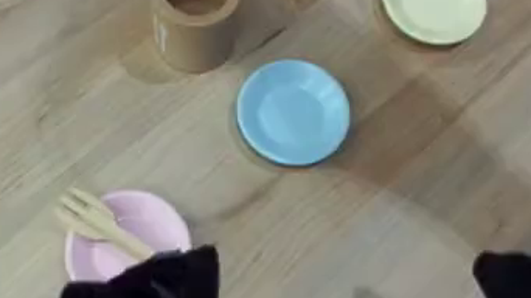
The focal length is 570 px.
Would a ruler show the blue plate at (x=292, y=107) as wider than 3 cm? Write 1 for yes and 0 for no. 1
